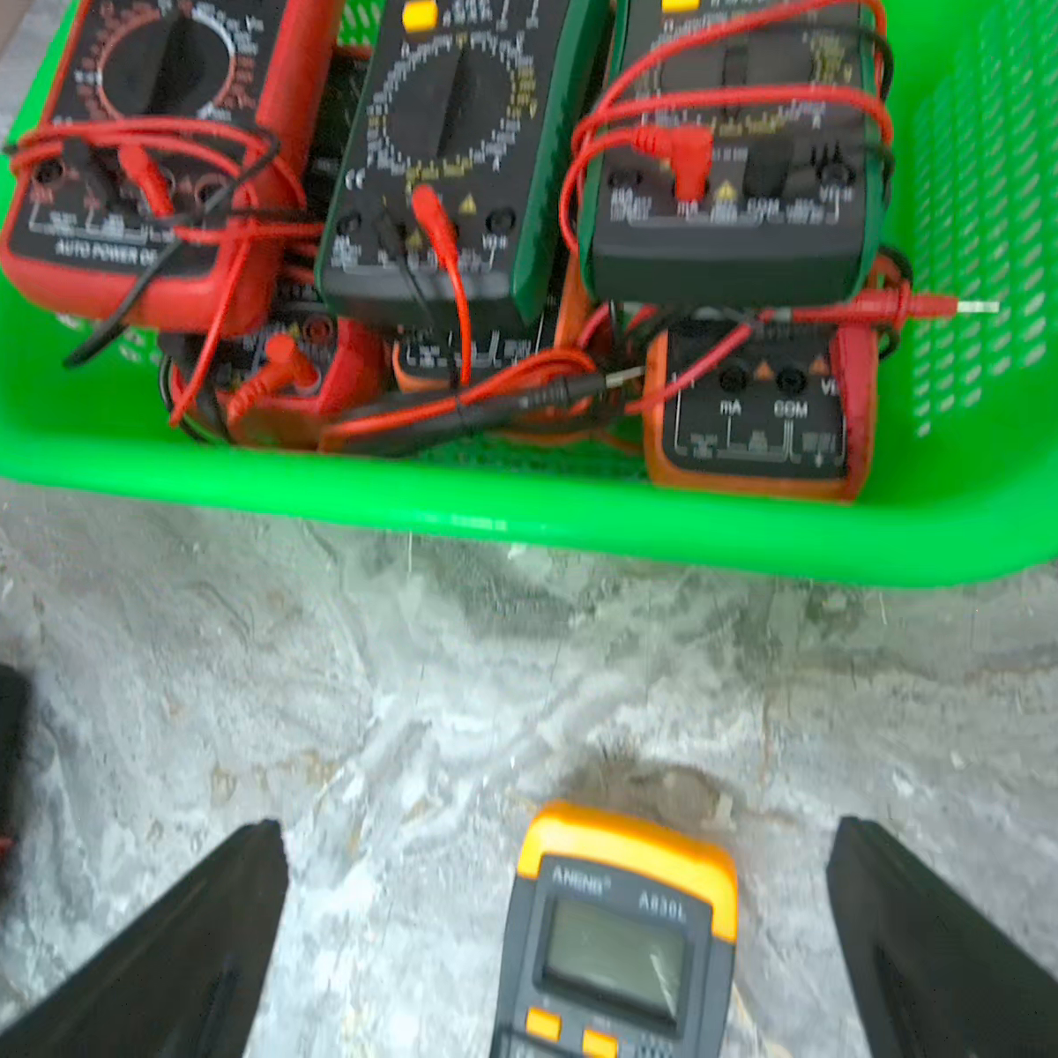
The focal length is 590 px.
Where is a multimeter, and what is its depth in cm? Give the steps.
Pixel: (622, 905)
Edge pixels: (505, 927), (734, 954)
Size in pixels = √((734 - 505)² + (954 - 927)²) = 231 px
Real size ≈ 6.9 cm
Distance = focal length × real size / size in pixels = 590 × 6.9 / 231 = 17.6 cm
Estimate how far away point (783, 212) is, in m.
0.156
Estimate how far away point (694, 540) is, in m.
0.138
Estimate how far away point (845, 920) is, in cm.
9.4
